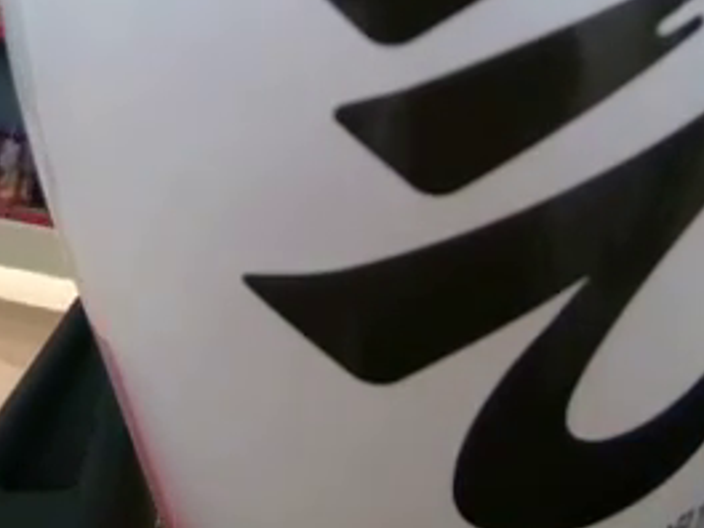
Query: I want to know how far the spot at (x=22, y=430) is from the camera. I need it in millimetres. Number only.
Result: 85
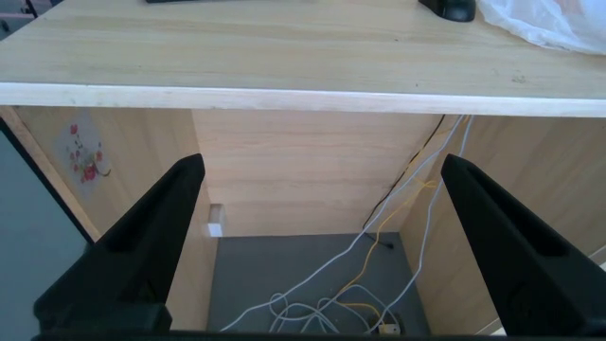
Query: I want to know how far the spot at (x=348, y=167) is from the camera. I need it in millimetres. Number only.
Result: 976
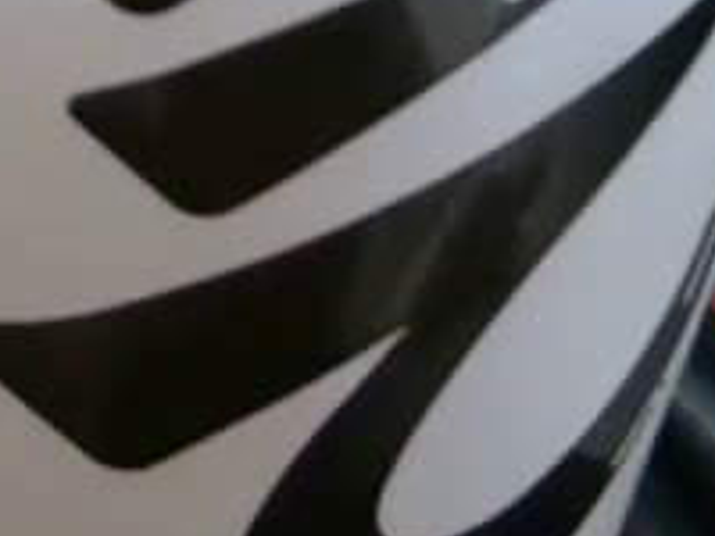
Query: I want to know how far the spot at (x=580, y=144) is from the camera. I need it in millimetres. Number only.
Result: 60
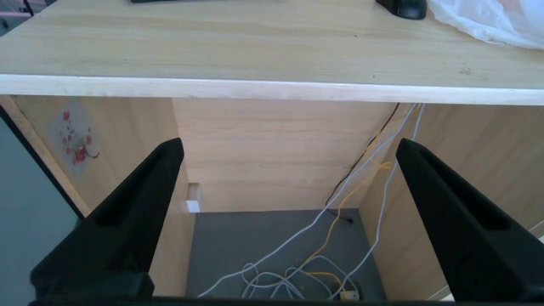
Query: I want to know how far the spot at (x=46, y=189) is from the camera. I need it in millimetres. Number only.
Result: 330
